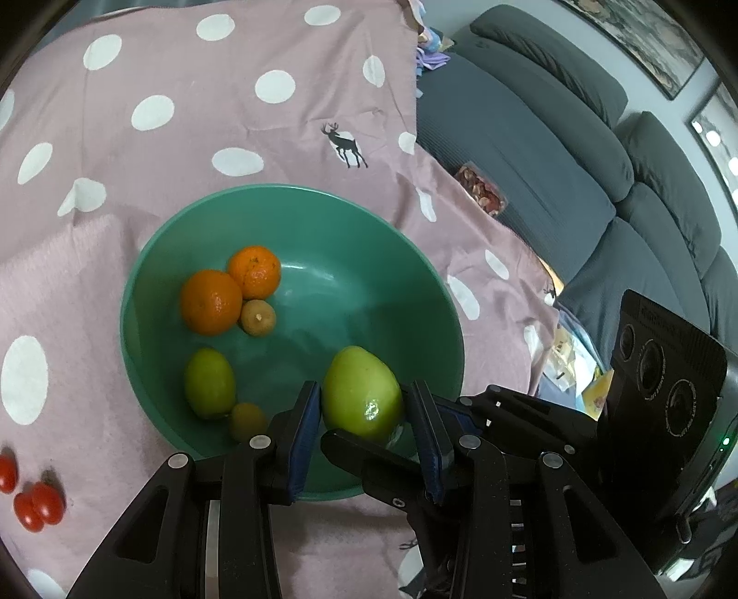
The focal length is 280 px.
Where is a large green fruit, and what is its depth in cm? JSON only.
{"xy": [362, 392], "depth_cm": 10.8}
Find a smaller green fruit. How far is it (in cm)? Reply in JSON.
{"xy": [210, 390], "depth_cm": 14.2}
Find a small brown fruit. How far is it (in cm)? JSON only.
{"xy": [258, 318], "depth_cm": 18.9}
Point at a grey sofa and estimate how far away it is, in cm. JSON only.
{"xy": [531, 152], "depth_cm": 52.1}
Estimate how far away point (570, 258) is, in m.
0.557
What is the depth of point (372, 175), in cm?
42.9
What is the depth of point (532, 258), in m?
0.527
